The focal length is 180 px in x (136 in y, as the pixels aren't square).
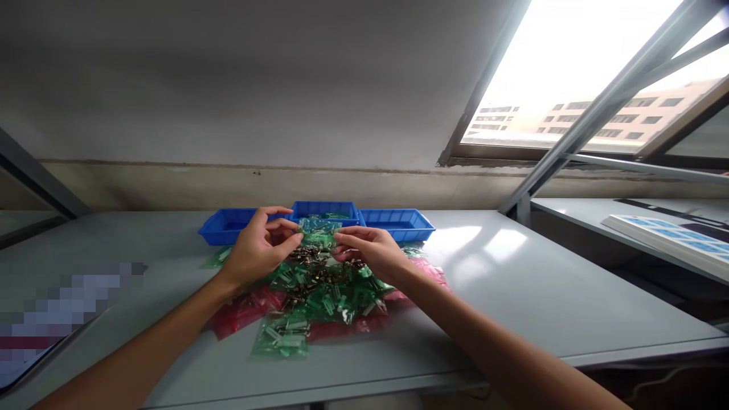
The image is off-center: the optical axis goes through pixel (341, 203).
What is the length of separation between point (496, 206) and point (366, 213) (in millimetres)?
494

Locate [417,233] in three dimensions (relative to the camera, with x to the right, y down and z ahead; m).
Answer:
(0.155, 0.080, 0.364)

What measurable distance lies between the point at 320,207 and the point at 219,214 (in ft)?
0.716

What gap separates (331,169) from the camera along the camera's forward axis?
506 millimetres

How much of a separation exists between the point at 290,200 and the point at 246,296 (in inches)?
14.26

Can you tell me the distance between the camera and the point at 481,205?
60.9 centimetres

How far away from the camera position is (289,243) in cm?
23.0

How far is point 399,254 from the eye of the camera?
23.0 centimetres

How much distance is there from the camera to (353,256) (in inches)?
10.89

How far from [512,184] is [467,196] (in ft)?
0.475

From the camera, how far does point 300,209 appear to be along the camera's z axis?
1.458 feet

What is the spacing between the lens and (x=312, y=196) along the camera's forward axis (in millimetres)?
556

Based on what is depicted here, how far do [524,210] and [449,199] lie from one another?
190 mm

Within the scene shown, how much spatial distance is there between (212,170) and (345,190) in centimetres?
36.9

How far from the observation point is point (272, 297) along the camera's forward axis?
24.7cm

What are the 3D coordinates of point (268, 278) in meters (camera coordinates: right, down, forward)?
(-0.110, 0.151, 0.271)

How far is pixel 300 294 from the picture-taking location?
0.818 ft

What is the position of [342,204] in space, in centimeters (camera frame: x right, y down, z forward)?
(0.5, 0.4, 45.5)
